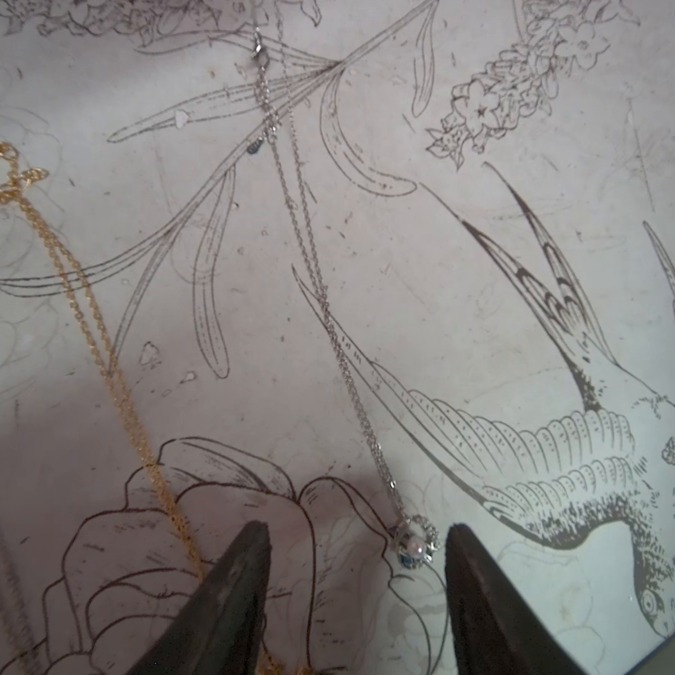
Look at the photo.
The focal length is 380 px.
To reach the pendant at (413,532), the hand has to go right.
